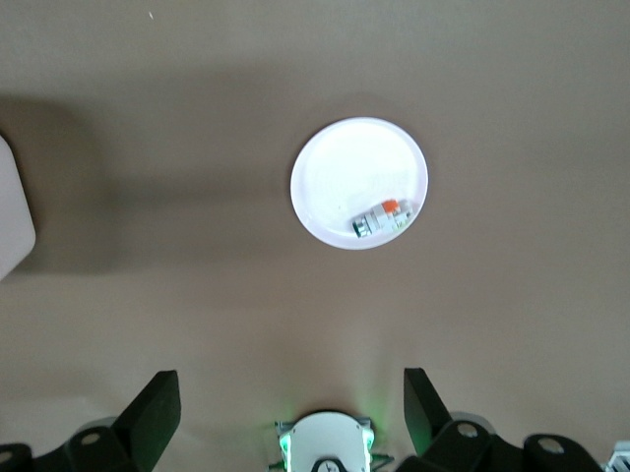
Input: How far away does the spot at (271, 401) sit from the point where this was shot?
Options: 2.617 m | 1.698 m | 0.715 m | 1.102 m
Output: 0.715 m
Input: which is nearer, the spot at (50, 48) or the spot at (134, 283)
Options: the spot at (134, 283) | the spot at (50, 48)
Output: the spot at (50, 48)
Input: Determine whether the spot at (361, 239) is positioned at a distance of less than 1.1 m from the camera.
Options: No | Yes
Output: Yes
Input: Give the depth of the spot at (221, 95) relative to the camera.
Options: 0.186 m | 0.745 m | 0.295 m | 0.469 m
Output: 0.469 m
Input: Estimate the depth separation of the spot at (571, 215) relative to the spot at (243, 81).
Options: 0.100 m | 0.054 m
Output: 0.100 m
